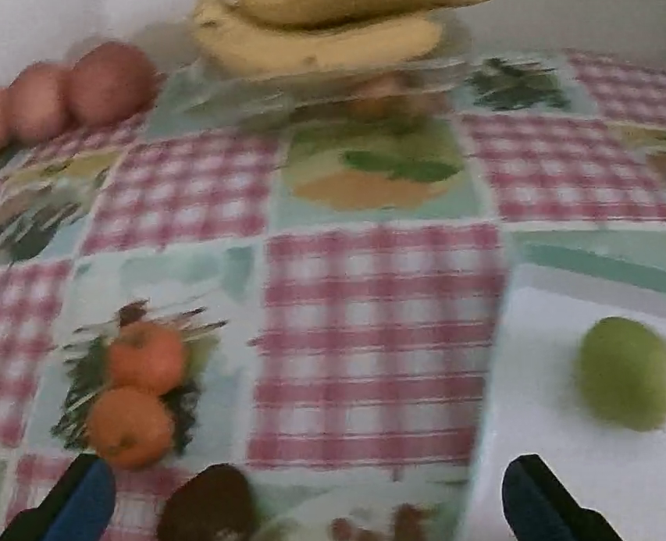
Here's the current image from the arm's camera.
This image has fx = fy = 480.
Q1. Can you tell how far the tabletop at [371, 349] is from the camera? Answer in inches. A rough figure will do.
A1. 8

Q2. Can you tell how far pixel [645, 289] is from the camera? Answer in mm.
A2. 196

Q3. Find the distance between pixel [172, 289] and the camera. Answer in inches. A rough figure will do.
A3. 10

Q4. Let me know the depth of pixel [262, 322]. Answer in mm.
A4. 227

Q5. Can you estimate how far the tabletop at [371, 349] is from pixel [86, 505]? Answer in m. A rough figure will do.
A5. 0.15

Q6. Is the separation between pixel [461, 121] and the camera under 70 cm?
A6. yes

